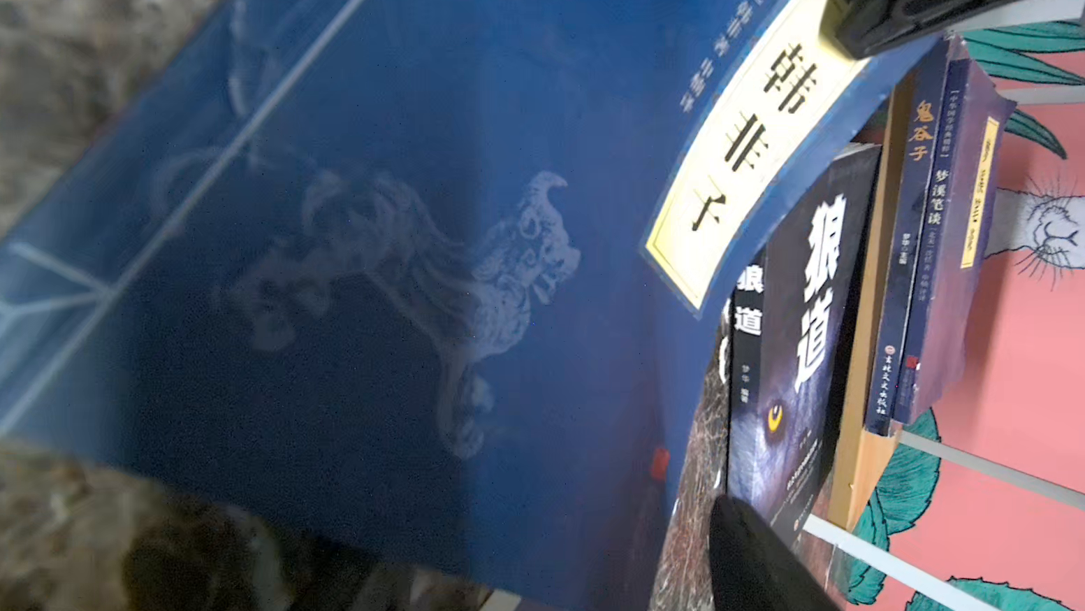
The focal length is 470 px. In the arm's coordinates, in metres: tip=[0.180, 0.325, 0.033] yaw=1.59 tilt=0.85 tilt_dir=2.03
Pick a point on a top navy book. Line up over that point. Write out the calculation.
Top navy book: pixel (348, 301)
Where the gripper would land: (529, 511)
Gap right in the image ≈ -0.032 m
Gap up in the image ≈ 0.047 m
Image right, in the arm's axes = (cos(yaw), sin(yaw)) = (cos(1.59), sin(1.59)) = (-0.019, 1.000)
Image up, in the arm's axes = (-sin(yaw), cos(yaw)) = (-1.000, -0.019)
Move = gap right × image right + gap up × image up = -0.032 × (-0.019, 1.000) + 0.047 × (-1.000, -0.019) = (-0.046, -0.033) m
New position = tip + move = (0.180, 0.325) + (-0.046, -0.033) = (0.134, 0.292) m
Length of the move = √((-0.046)² + (-0.033)²) = 0.057 m
Lined up to begin with (within 0.02 m)? 0.057 ≥ 0.02, so no
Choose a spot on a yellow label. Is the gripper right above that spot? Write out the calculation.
Yellow label: pixel (795, 74)
Where the gripper would land: (529, 511)
Gap right in the image ≈ 0.087 m
Gap up in the image ≈ 0.092 m
Image right, in the arm's axes = (cos(yaw), sin(yaw)) = (cos(1.59), sin(1.59)) = (-0.019, 1.000)
Image up, in the arm's axes = (-sin(yaw), cos(yaw)) = (-1.000, -0.019)
Move = gap right × image right + gap up × image up = 0.087 × (-0.019, 1.000) + 0.092 × (-1.000, -0.019) = (-0.094, 0.085) m
New position = tip + move = (0.180, 0.325) + (-0.094, 0.085) = (0.086, 0.410) m
Length of the move = √((-0.094)² + 0.085²) = 0.127 m
Lined up (within 0.02 m)? 0.127 ≥ 0.02, so no
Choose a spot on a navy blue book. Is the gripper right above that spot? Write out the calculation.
Navy blue book: pixel (930, 74)
Where the gripper would land: (529, 511)
Gap right in the image ≈ 0.258 m
Gap up in the image ≈ 0.117 m
Image right, in the arm's axes = (cos(yaw), sin(yaw)) = (cos(1.59), sin(1.59)) = (-0.019, 1.000)
Image up, in the arm's axes = (-sin(yaw), cos(yaw)) = (-1.000, -0.019)
Move = gap right × image right + gap up × image up = 0.258 × (-0.019, 1.000) + 0.117 × (-1.000, -0.019) = (-0.122, 0.256) m
New position = tip + move = (0.180, 0.325) + (-0.122, 0.256) = (0.058, 0.581) m
Length of the move = √((-0.122)² + 0.256²) = 0.284 m
Lined up (within 0.02 m)? 0.284 ≥ 0.02, so no
